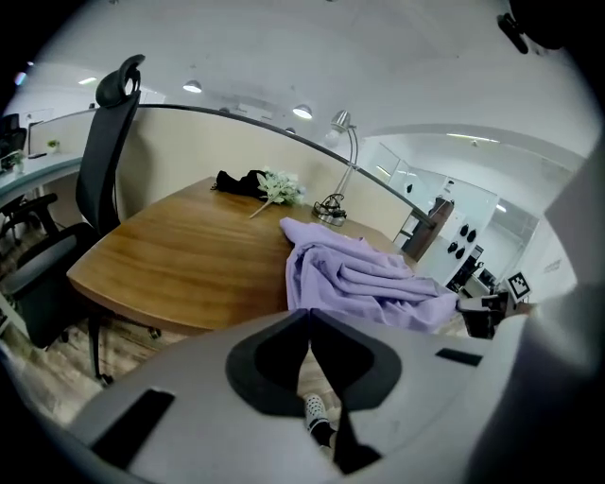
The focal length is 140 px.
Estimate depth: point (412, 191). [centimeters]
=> Estimated at 320 cm.
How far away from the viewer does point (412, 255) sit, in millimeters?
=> Roughly 1305 mm from the viewpoint.
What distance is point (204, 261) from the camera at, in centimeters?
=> That's 17 cm.
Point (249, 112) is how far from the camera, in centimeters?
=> Roughly 333 cm from the viewpoint.
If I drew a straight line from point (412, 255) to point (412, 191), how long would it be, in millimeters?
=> They're about 2969 mm apart.
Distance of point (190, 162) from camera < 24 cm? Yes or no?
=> No
